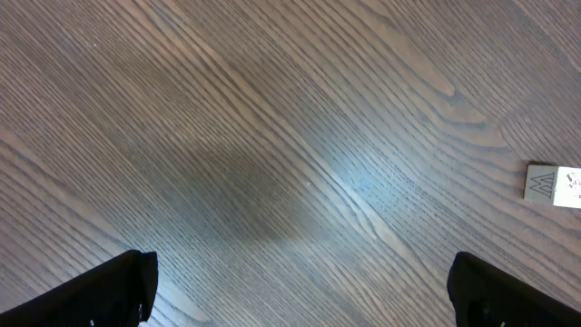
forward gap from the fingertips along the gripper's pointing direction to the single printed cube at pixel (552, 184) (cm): 12.9
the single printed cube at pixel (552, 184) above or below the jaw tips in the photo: above
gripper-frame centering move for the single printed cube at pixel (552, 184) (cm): 20.6 to the right; 4.3 down
